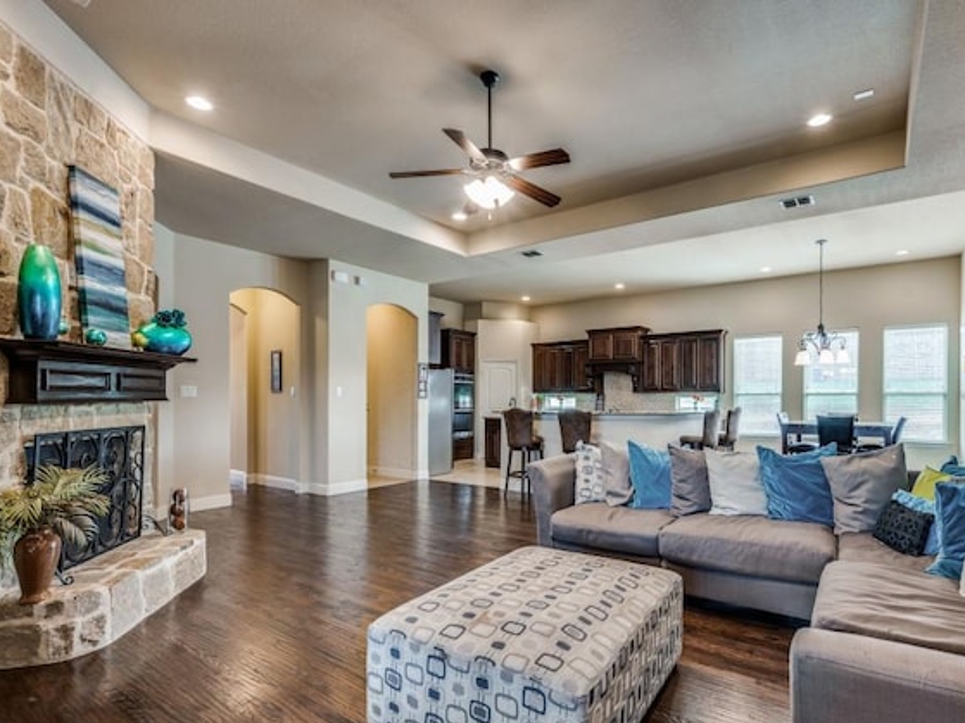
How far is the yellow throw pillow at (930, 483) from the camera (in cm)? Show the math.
Edges: (938, 469), (920, 497)
Physical size: about 18.0 cm
Size in pixels = sqrt((938 - 920)^2 + (497 - 469)^2) = 33 px
Focal length: about 520 px
Distance = focal length * physical size / size in pixels = 520 * 18.0 / 33 = 283.6 cm
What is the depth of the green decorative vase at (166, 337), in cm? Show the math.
Edges: (140, 332), (192, 339)
Physical size: about 33.9 cm
Size in pixels = sqrt((192 - 140)^2 + (339 - 332)^2) = 52 px
Distance = focal length * physical size / size in pixels = 520 * 33.9 / 52 = 339.0 cm
